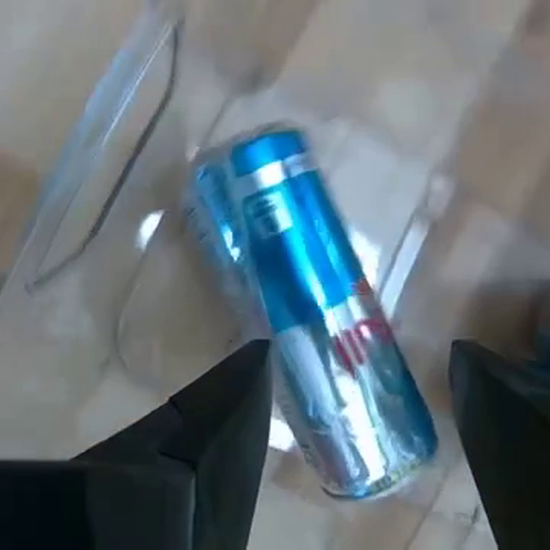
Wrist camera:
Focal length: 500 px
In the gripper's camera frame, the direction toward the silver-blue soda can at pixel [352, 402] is down.
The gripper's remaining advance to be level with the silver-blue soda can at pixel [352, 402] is 5 cm.
